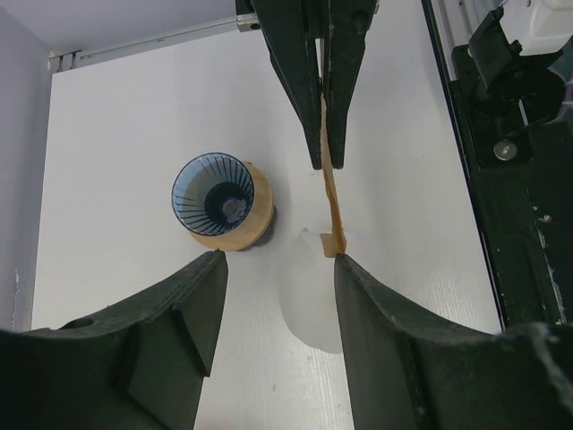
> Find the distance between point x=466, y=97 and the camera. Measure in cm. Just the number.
50.9
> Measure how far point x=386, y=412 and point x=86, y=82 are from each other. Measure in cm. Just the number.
77.7
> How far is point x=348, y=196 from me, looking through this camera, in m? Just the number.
0.514
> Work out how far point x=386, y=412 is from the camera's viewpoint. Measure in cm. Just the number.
7.1
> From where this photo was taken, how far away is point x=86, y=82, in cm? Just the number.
66.1
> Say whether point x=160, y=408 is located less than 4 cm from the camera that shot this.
no
